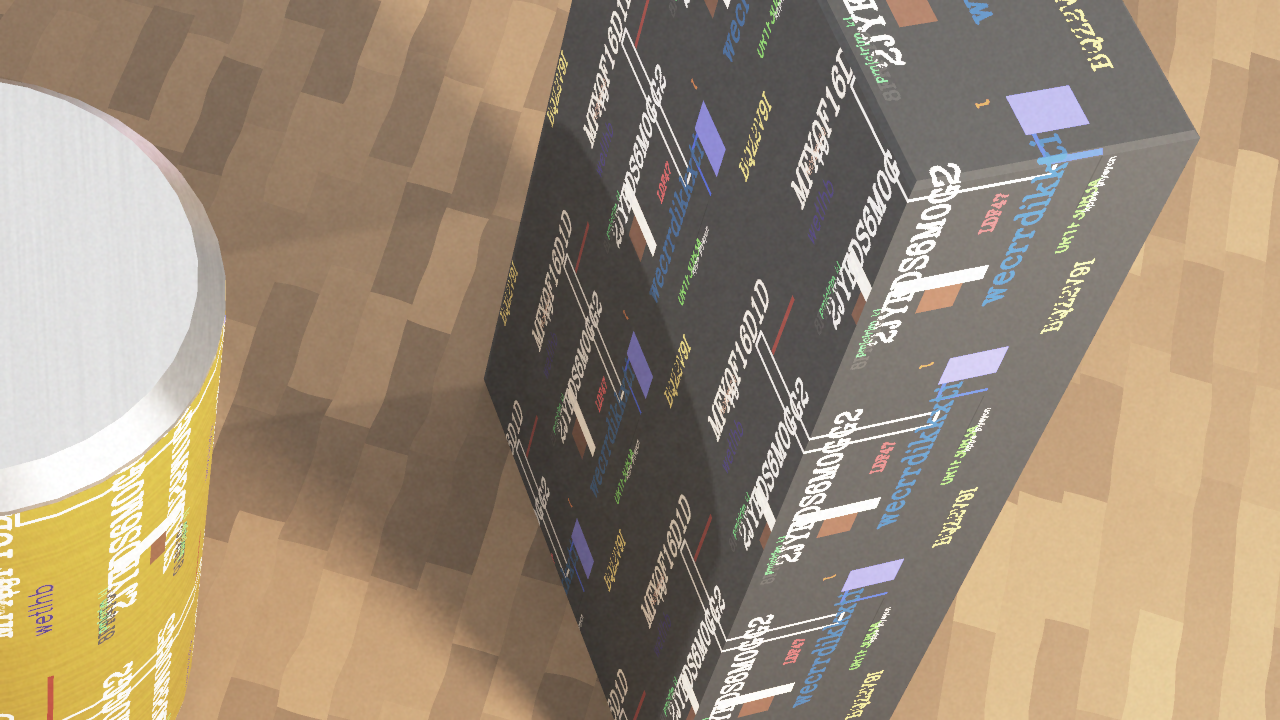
Prompt: which is nearer, the surface at <771, 546> or the surface at <196, 189>
Reply in plain English.
Response: Of the surface at <771, 546> and the surface at <196, 189>, the one in front from the camera's view is the surface at <771, 546>.

Prompt: Distance, the surface at <771, 546> to the surface at <897, 362>? Reply in plain English.
Response: Taking depth into account, the surface at <771, 546> and the surface at <897, 362> are 44 mm apart.

Prompt: How far is it from the surface at <187, 219> over to the surface at <32, 627>? Reply in plain English.
Response: As the crow flies, the surface at <187, 219> to the surface at <32, 627> is 61 mm.

Prompt: please estimate depth for the surface at <152, 159>
Reply in plain English.
Response: The distance from the camera to the surface at <152, 159> is 395 mm.

